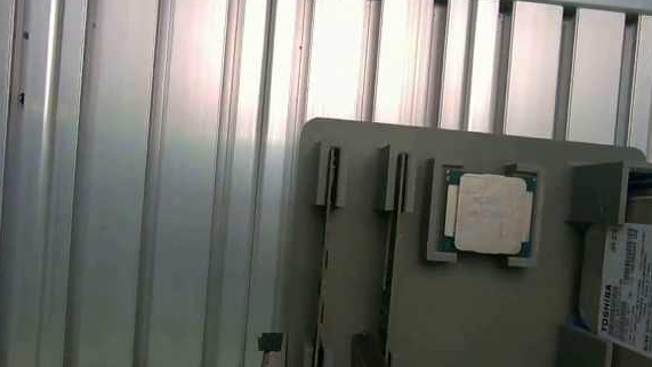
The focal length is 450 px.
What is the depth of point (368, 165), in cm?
25.7
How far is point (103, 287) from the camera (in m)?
0.257
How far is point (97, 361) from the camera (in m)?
0.257
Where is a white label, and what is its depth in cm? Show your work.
Pixel: (633, 284)
Edge pixels: (630, 224), (630, 349)
Apparent size = 349 - 224 = 125 px
Real size ≈ 6.1 cm
Depth = focal length · real size / apparent size = 450 · 6.1 / 125 = 22.0 cm
